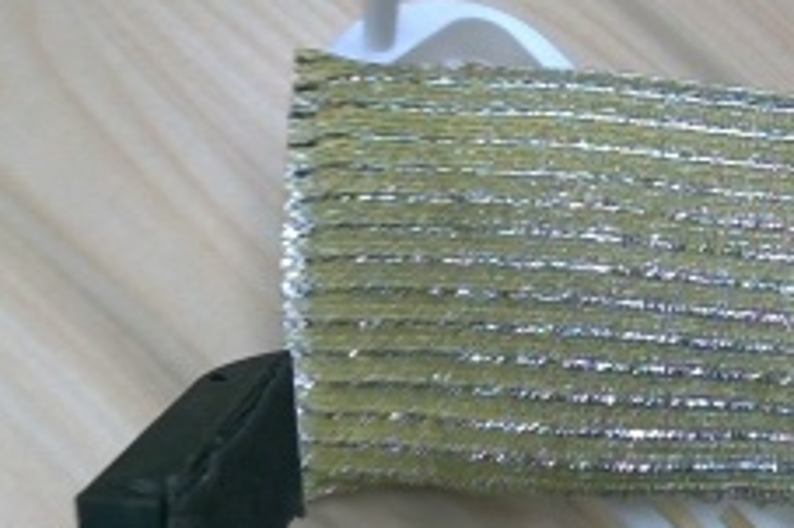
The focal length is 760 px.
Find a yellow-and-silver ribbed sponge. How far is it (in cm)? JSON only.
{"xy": [575, 284], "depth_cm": 14.9}
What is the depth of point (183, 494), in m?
0.07
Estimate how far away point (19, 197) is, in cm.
17.6
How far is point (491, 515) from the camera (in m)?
0.17
